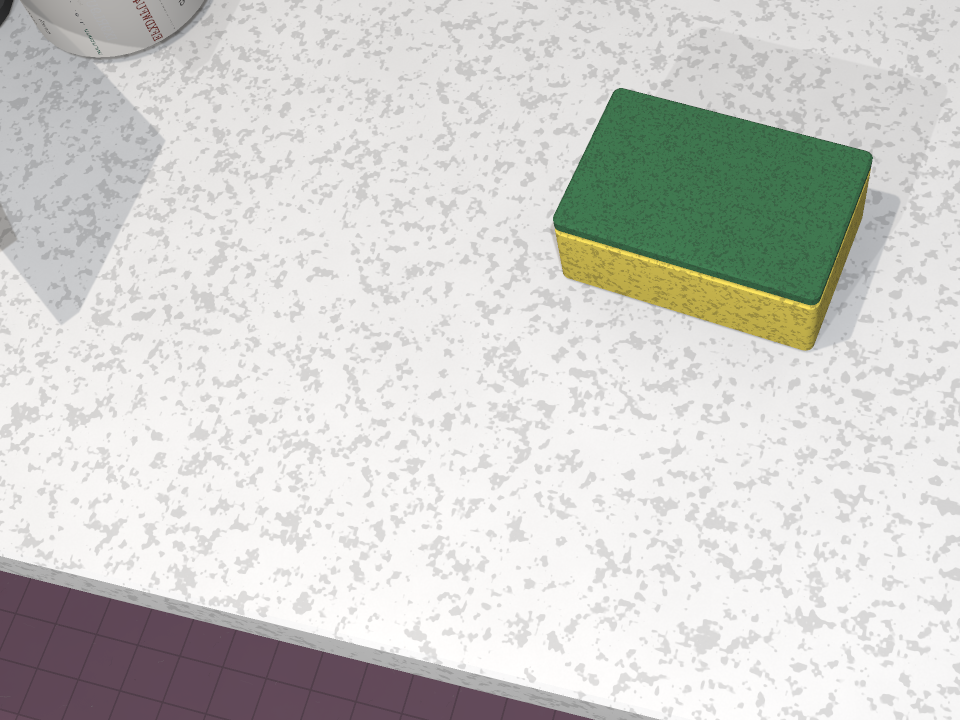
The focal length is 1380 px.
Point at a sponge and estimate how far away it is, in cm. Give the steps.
Location: (713, 216)
Edges: (575, 171), (848, 254)
Size in pixels = √((848 - 575)² + (254 - 171)²) = 285 px
Physical size ≈ 10.1 cm
Distance from the camera = focal length × physical size / size in pixels = 1380 × 10.1 / 285 = 48.9 cm
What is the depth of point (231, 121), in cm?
58.4
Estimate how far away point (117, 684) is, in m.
1.429
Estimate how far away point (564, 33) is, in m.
0.579
